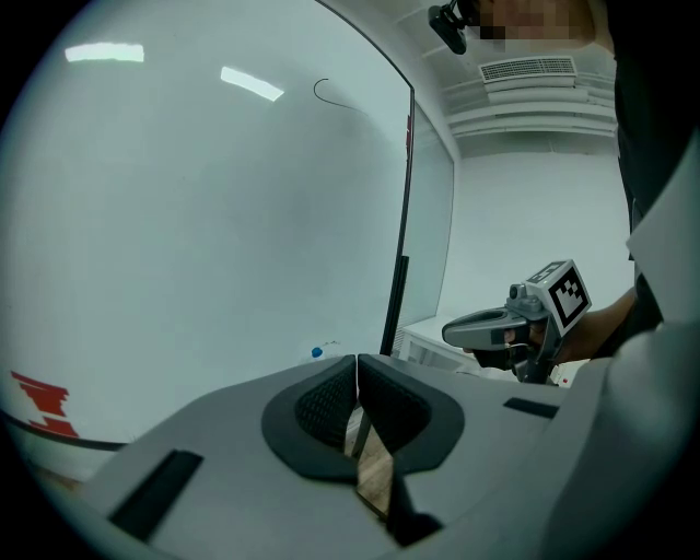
the point at 446,330 camera range: 190 millimeters
the marker near 317,353 distance from lens: 255 millimeters
estimated depth of the point at 447,383: 67 millimeters
the point at 440,293 depth from viewpoint: 1453 millimeters
the point at 441,226 to the marker near 317,353 straight line: 1395 millimeters
real distance the point at 404,314 to the point at 440,293: 651 millimeters
the point at 404,314 or the point at 323,236 nearer camera: the point at 323,236
the point at 441,226 distance from lens: 1253 millimeters
